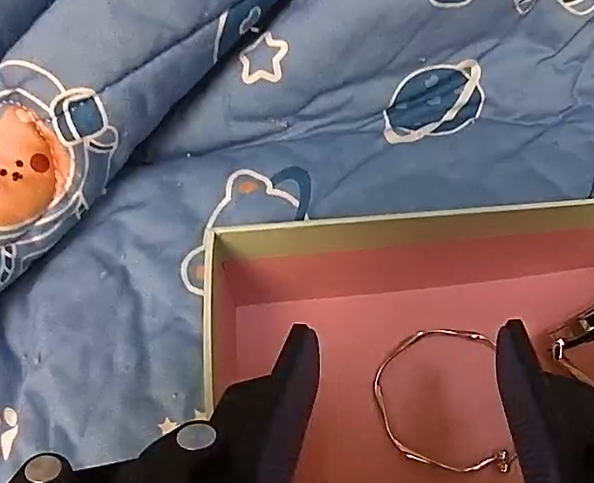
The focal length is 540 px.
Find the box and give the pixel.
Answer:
(472,224)

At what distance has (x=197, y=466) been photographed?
77 mm

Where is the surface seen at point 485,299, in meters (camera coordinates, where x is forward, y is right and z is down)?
(0.184, 0.067, 0.022)

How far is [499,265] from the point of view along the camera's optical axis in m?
0.177

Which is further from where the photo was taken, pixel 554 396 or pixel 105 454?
pixel 105 454

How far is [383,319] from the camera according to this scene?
18.2 cm

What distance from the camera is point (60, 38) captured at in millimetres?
160

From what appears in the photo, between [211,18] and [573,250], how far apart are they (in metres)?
0.154

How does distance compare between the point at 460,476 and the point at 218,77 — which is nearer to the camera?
the point at 460,476

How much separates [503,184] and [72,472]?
189 millimetres

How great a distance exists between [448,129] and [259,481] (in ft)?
0.598

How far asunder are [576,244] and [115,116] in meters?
0.167

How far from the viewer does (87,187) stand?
180mm

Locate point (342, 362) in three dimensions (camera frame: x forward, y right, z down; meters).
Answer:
(0.175, 0.014, 0.040)

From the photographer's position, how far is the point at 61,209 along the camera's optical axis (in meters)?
0.176

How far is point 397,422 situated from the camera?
0.538 feet

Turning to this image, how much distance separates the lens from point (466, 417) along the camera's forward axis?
0.534 ft

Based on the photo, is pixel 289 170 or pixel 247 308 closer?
pixel 247 308

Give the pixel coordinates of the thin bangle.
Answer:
(429, 409)
